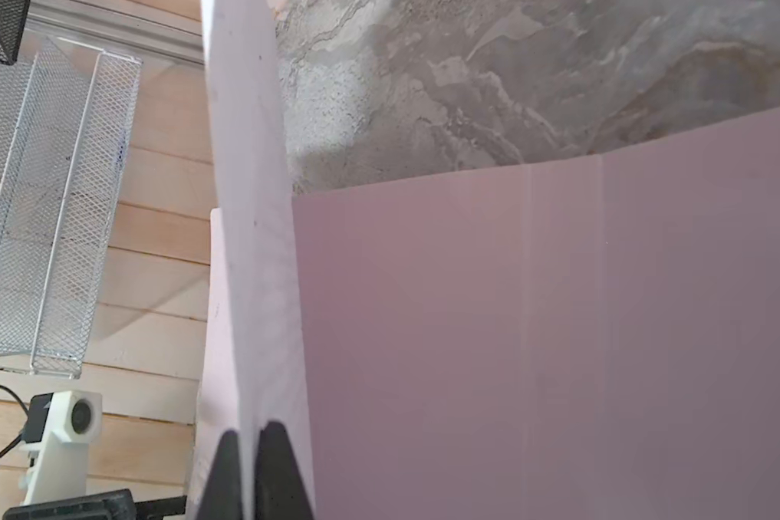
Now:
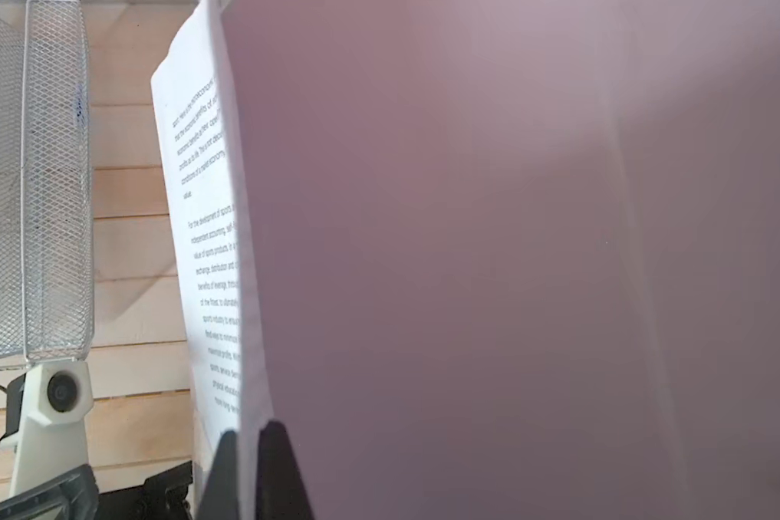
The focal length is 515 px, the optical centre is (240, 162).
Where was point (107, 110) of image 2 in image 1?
[135, 150]
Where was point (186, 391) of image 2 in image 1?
[156, 424]
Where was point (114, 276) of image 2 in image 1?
[109, 301]
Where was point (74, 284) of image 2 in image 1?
[80, 304]
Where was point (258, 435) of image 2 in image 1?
on the gripper
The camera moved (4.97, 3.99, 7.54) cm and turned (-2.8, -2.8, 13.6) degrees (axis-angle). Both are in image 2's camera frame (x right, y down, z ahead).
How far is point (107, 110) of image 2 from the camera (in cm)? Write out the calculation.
Match in image 1: (135, 150)
Lens distortion: small
Corrected for the turn = (135, 150) rotated by (2.8, 2.8, -13.6) degrees = (158, 147)
Parallax in x = 158 − 107 = 51 px
Pixels from centre = 158 − 240 = -82 px
Depth = (focal length × move right − pixels from centre × move ahead) ÷ parallax = (515 × 4.97 − (-82) × 7.54) ÷ 51 = (2559.55 − (-618.28)) ÷ 51 = 3177.83 ÷ 51 = 62.3 cm
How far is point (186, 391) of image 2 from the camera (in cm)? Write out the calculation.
Match in image 1: (156, 424)
Lens distortion: small, but non-square pixels can throw off triangulation
Estimated depth ≈ 57.7 cm
